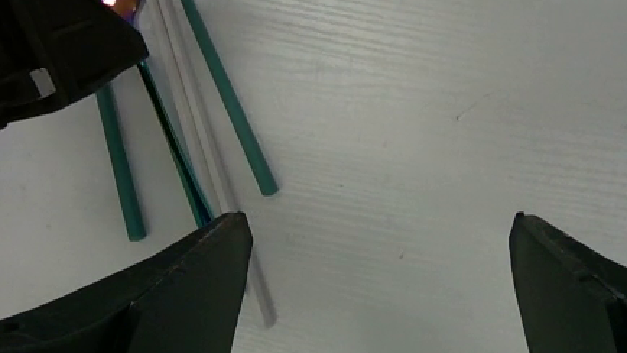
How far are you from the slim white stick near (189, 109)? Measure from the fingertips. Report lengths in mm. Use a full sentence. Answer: Measured at the fingertips, my distance to the slim white stick near (189, 109) is 169 millimeters.
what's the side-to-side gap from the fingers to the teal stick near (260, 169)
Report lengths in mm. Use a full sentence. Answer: The TCP must translate sideways to align with the teal stick near (260, 169), by 56 millimeters to the left.
